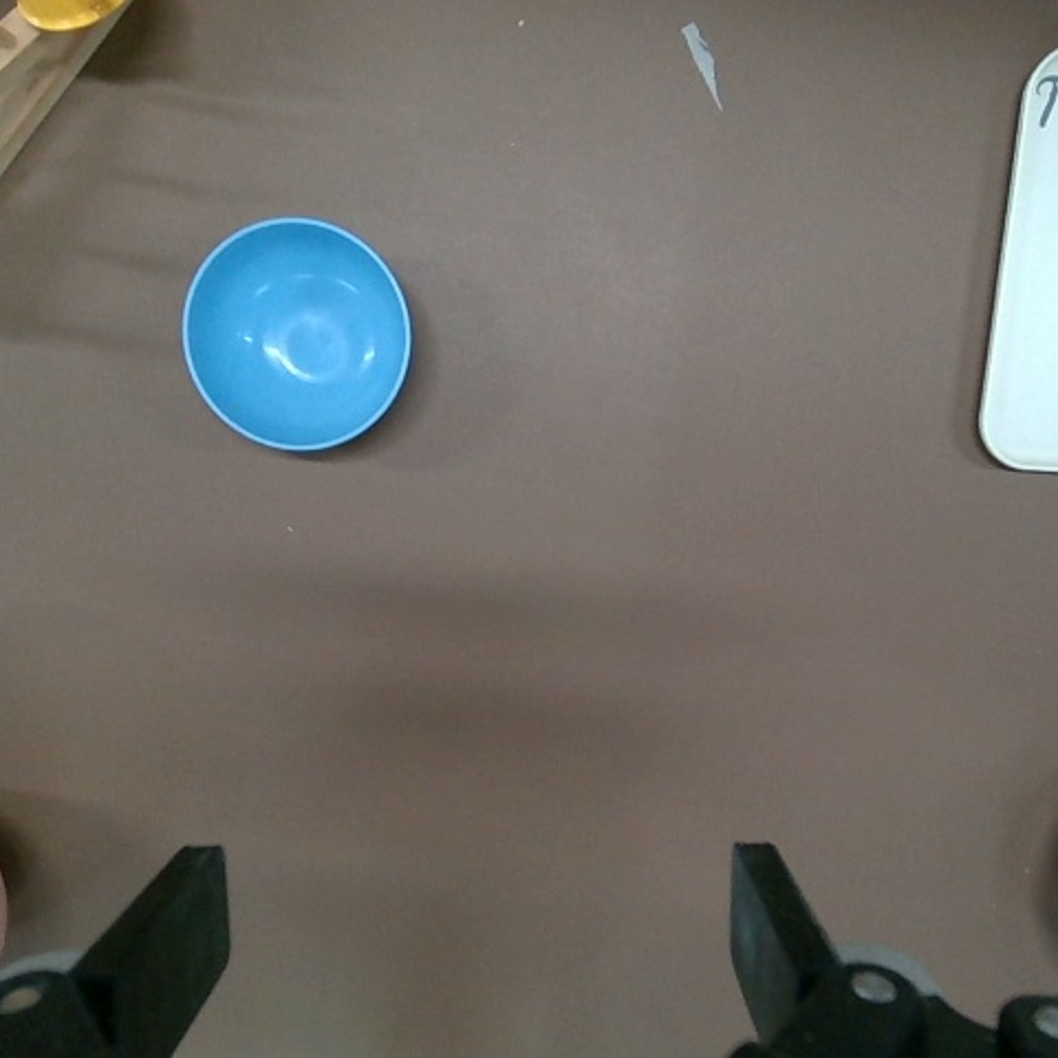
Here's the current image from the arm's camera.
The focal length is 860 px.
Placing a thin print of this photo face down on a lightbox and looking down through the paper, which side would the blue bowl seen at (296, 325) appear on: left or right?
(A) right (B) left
(A) right
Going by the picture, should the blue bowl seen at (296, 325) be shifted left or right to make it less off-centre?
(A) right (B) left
(A) right
